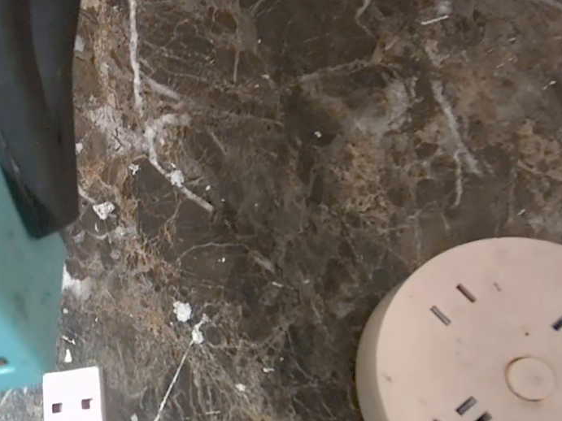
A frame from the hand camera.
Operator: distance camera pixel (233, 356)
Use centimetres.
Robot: 24.8 centimetres
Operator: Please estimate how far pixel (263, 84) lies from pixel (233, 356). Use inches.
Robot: 5.2 inches
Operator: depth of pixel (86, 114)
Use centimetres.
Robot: 28.5 centimetres
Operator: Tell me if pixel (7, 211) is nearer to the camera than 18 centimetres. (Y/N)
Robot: Y
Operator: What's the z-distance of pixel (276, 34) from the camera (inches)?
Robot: 12.3 inches
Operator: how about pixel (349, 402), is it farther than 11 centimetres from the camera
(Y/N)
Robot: Y
